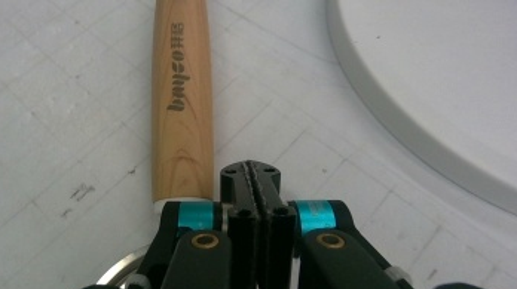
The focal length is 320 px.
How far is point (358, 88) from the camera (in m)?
0.133
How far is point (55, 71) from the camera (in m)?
0.150
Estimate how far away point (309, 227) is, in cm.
7.7
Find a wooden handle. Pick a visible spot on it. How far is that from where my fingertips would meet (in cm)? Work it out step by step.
Where the fingertips would meet: pixel (239, 196), depth ≈ 11.2 cm
Wooden handle: pixel (181, 67), depth ≈ 11.8 cm
Ahead = object depth - fingertip depth = 11.8 - 11.2 = 0.6 cm
Right of the fingertips ≈ -2.0 cm
Down from the fingertips ≈ -4.7 cm
Total distance = sqrt(ahead^2 + right^2 + down^2) = sqrt(0.6^2 + (-2.0)^2 + (-4.7)^2) = 5.1 cm
